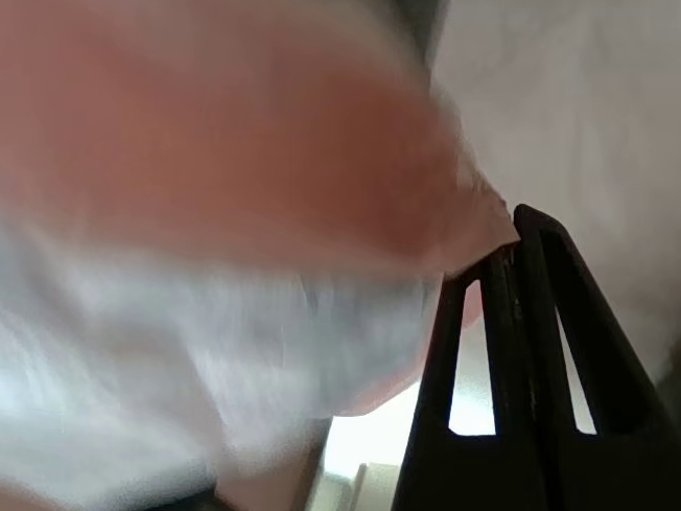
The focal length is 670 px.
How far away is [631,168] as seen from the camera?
40.6cm

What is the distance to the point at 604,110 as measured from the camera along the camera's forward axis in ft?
1.219

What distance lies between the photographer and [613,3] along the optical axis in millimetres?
309

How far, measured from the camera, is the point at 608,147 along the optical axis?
396 millimetres

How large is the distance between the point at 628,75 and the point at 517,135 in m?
0.086

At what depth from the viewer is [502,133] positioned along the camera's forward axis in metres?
0.417

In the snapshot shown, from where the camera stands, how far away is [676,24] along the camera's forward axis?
307 millimetres

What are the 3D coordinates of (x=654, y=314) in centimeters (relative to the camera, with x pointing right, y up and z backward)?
(28.1, -5.3, -56.4)

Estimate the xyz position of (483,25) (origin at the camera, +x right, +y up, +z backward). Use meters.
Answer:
(0.076, 0.124, -0.350)

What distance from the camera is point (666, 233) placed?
453 mm

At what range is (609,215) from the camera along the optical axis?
45.8 centimetres

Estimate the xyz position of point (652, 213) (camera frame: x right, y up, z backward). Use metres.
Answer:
(0.217, 0.029, -0.440)

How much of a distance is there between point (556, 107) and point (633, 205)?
0.108m

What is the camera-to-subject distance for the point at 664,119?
0.362 metres
